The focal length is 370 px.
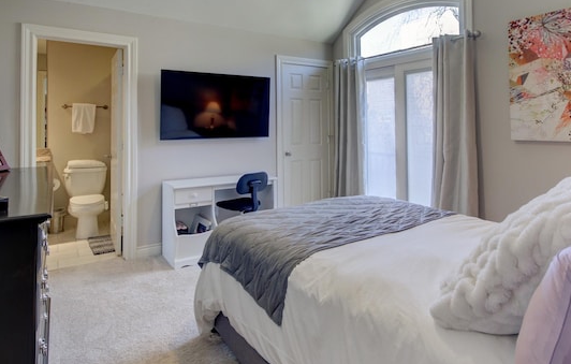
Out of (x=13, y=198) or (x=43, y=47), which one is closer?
(x=13, y=198)

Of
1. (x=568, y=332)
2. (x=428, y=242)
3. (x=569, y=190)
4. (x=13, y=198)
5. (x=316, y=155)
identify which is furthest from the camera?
(x=316, y=155)

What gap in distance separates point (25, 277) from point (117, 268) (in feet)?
8.70

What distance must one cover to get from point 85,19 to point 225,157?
1.84 meters

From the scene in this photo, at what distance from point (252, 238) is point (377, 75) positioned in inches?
122

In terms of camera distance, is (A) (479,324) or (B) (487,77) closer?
(A) (479,324)

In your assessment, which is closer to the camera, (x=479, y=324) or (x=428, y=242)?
(x=479, y=324)

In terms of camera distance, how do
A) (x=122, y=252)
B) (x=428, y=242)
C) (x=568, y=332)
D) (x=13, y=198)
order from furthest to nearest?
(x=122, y=252) → (x=428, y=242) → (x=13, y=198) → (x=568, y=332)

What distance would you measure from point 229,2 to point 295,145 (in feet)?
5.84

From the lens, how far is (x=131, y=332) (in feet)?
7.44

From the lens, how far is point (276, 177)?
14.1ft

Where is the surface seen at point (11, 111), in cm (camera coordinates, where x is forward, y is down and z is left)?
(290, -58, 226)

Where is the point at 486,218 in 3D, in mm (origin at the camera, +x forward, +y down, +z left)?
(3323, 321, -1774)

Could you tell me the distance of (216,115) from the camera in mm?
3835

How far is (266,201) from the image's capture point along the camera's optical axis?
14.2 ft

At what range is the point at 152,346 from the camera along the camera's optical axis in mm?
2123

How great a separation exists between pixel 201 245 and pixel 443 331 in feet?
9.26

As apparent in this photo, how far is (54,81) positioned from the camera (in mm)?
4507

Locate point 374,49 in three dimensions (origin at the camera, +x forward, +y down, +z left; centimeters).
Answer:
(427, -154, -103)

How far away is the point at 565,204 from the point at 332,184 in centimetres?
394

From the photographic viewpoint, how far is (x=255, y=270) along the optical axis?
1.62 m

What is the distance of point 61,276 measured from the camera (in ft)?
10.2

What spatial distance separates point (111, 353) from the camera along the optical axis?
204 cm
